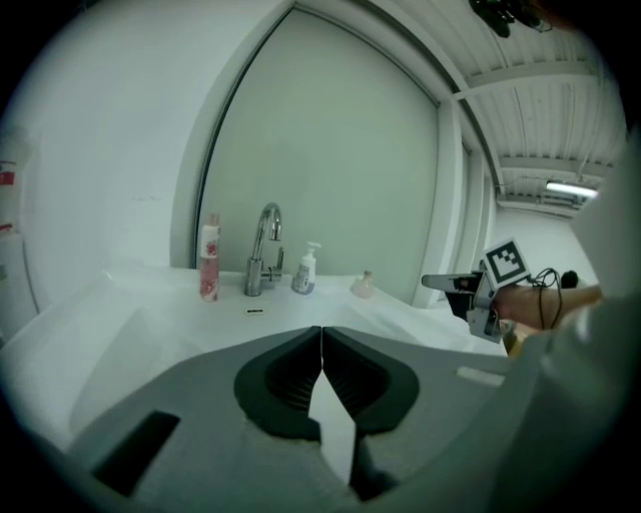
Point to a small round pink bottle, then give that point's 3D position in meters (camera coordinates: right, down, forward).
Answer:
(363, 286), at (0.167, 0.126, 0.592)

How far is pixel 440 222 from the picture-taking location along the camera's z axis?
1.03 meters

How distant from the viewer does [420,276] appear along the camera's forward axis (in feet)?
3.71

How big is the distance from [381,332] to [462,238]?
1959 mm

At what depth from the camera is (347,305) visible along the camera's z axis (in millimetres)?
503

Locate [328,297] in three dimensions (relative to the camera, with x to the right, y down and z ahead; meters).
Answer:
(0.023, 0.149, 0.521)

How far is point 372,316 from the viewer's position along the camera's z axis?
1.470 feet

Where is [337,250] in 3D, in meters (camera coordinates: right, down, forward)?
(0.076, -0.020, 0.736)

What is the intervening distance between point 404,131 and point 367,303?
44.26 inches

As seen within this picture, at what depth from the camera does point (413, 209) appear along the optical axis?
93.9 cm

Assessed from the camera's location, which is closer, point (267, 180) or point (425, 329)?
point (425, 329)

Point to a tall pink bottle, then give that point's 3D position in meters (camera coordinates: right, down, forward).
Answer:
[208,258], at (-0.259, 0.007, 0.300)

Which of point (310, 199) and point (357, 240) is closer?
point (310, 199)

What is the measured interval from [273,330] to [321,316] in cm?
14.8

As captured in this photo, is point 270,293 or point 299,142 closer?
point 270,293

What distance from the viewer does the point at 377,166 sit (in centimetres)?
74.3

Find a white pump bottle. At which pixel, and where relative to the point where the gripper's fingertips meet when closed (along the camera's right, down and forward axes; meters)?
(305, 270), offset (-0.056, -0.007, 0.353)

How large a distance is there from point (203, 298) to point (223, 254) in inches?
9.95

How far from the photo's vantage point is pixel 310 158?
1.936 feet

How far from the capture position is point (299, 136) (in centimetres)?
54.8
